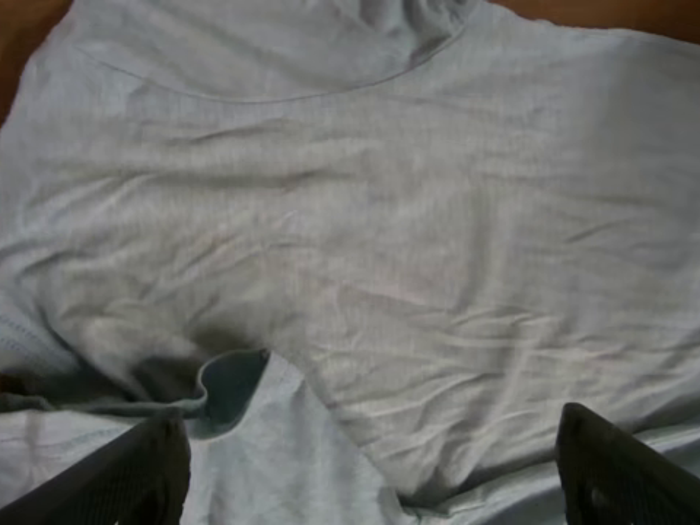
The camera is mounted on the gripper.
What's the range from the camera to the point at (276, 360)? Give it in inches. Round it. 9 inches
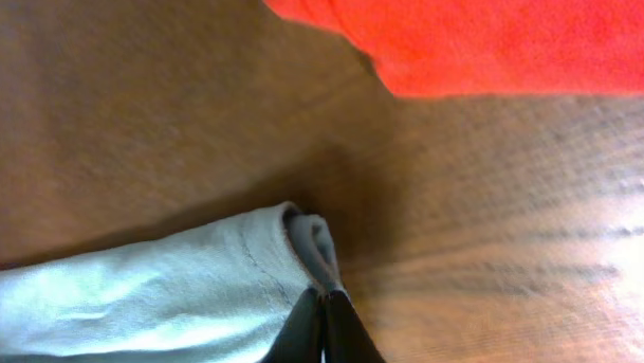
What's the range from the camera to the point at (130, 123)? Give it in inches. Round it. 5 inches
